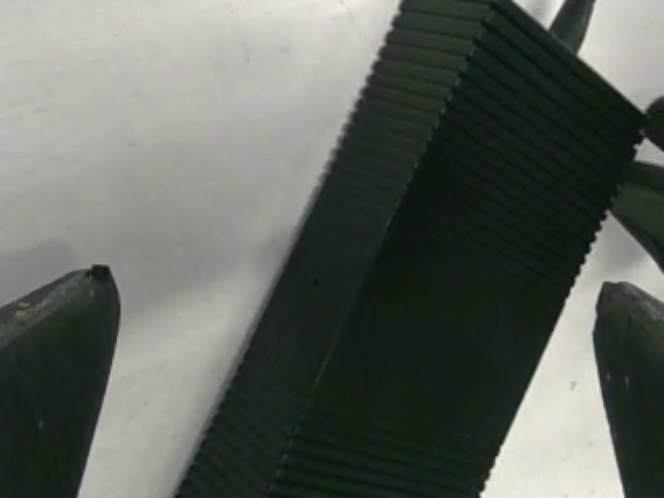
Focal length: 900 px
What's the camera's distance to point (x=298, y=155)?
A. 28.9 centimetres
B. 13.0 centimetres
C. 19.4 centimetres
C
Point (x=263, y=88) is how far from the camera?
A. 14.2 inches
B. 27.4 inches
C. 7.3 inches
C
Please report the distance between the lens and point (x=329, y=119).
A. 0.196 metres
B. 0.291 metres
A
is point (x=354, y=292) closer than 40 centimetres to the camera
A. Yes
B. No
A
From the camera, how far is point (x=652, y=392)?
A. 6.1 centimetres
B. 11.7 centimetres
B
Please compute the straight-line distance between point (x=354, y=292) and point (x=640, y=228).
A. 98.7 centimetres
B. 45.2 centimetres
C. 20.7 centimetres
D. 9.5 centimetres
D
